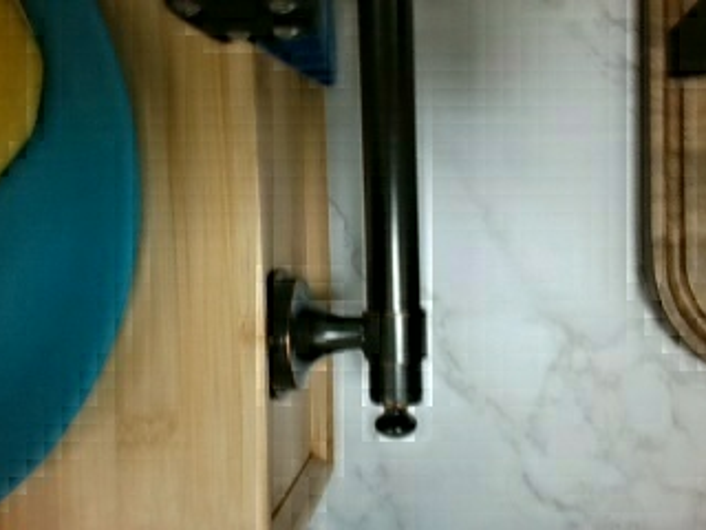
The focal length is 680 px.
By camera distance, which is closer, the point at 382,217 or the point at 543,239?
the point at 382,217

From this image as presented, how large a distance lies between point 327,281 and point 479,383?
0.092 meters

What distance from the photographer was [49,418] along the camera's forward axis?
0.719ft

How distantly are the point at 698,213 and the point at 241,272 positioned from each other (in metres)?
0.214

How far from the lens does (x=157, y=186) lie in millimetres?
224

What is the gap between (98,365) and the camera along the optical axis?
21.4 cm

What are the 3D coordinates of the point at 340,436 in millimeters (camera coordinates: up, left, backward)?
(-88, 6, -352)

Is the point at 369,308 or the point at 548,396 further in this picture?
the point at 548,396

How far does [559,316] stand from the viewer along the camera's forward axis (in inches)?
13.19

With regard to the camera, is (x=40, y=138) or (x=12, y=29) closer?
(x=12, y=29)

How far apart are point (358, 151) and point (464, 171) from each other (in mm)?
54

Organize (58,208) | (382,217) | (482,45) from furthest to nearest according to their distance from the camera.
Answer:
(482,45) → (382,217) → (58,208)

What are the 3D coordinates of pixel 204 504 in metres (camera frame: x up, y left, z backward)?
(-0.080, 0.050, -0.230)

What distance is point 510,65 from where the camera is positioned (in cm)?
33.1

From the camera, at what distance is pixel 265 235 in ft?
0.743

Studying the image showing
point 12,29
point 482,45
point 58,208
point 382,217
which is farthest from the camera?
point 482,45

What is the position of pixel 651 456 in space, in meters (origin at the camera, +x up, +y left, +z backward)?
(-0.093, -0.146, -0.333)

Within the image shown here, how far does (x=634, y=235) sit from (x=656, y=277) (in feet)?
0.084

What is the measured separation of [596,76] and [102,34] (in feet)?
0.750

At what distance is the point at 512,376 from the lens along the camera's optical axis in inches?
13.38

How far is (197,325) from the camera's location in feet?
0.741

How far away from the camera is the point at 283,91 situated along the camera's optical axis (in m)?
0.288

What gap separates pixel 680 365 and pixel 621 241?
0.066m
